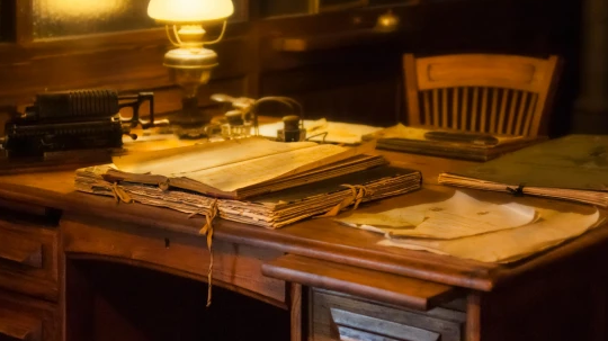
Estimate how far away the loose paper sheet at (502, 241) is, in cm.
194.4
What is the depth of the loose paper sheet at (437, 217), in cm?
209.6
